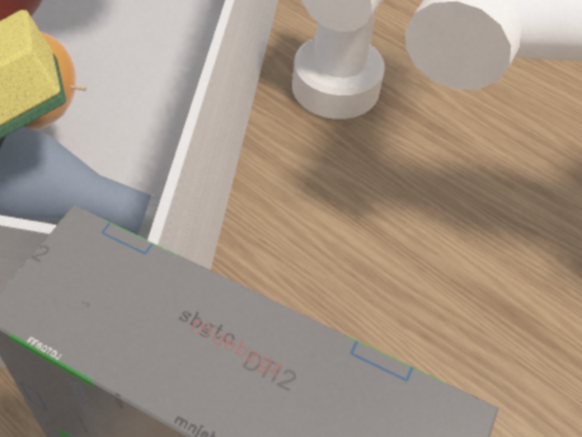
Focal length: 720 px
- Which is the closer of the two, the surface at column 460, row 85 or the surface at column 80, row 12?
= surface at column 460, row 85
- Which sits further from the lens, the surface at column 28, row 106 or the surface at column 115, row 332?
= surface at column 28, row 106
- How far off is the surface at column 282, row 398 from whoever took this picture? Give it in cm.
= 23.6
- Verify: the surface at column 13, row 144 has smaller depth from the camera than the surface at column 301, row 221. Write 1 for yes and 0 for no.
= 1
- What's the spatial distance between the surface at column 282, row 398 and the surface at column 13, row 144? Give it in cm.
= 28.1
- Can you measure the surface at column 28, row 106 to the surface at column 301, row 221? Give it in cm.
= 22.7
